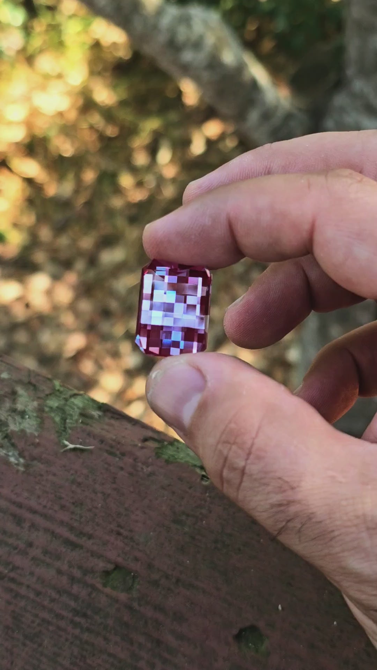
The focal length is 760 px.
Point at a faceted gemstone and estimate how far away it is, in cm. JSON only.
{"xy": [173, 309], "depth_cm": 17.2}
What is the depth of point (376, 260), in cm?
15.3
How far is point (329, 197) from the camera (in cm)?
16.0
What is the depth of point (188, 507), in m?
0.161
